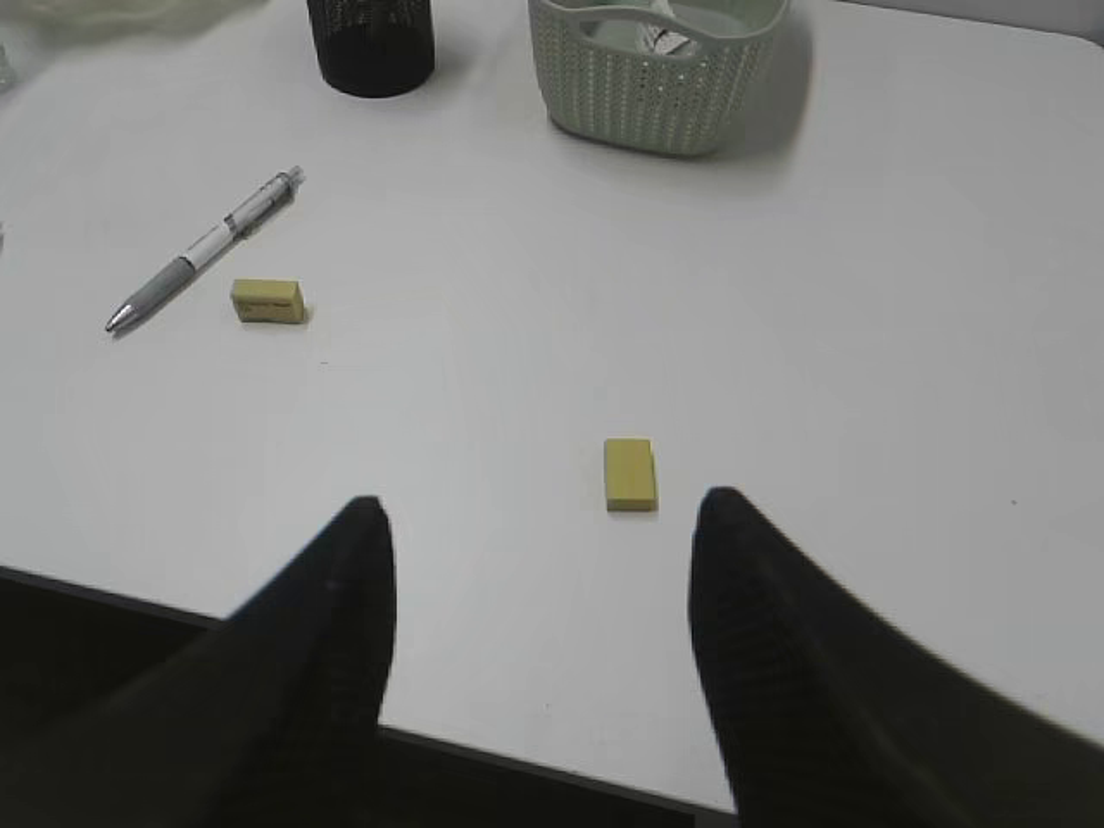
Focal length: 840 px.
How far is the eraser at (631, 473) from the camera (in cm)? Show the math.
Physical span ~ 3.4 cm
Edges: (631, 439), (631, 511)
Span in pixels = 511 - 439 = 72 px
Distance = focal length * physical span / span in pixels = 840 * 3.4 / 72 = 39.7 cm
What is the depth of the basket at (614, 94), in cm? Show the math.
Physical span ~ 13.1 cm
Edges: (539, 77), (761, 77)
Span in pixels = 761 - 539 = 222 px
Distance = focal length * physical span / span in pixels = 840 * 13.1 / 222 = 49.6 cm
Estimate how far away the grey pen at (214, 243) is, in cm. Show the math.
Physical span ~ 14.6 cm
Edges: (109, 330), (303, 171)
Span in pixels = sqrt((303 - 109)**2 + (330 - 171)**2) = 251 px
Distance = focal length * physical span / span in pixels = 840 * 14.6 / 251 = 48.9 cm
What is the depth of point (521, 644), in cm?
34.0
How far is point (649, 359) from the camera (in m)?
0.43
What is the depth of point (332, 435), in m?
0.40
